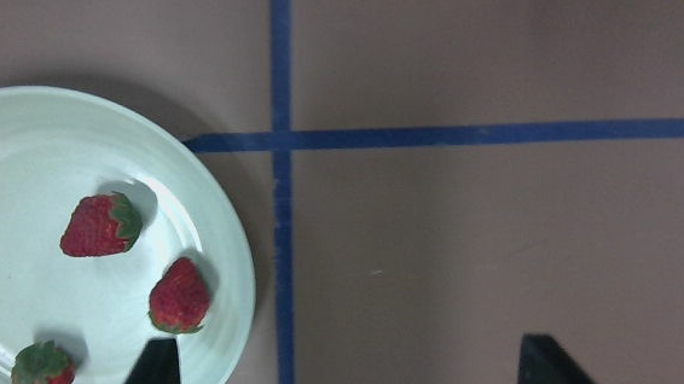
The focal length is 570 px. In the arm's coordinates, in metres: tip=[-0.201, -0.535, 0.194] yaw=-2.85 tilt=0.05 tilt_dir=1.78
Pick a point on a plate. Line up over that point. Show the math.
Plate: pixel (5, 160)
Where the gripper would land: (335, 217)
Gap right in the image ≈ -0.175 m
Gap up in the image ≈ 0.035 m
Image right, in the arm's axes = (cos(yaw), sin(yaw)) = (cos(-2.85), sin(-2.85)) = (-0.958, -0.287)
Image up, in the arm's axes = (-sin(yaw), cos(yaw)) = (0.287, -0.958)
Move = gap right × image right + gap up × image up = -0.175 × (-0.958, -0.287) + 0.035 × (0.287, -0.958) = (0.178, 0.017) m
Goal = tip + move = (-0.201, -0.535) + (0.178, 0.017) = (-0.023, -0.518) m
Distance to move = √(0.178² + 0.017²) = 0.179 m
Lined up before the move (within 0.02 m)? 0.179 ≥ 0.02, so no
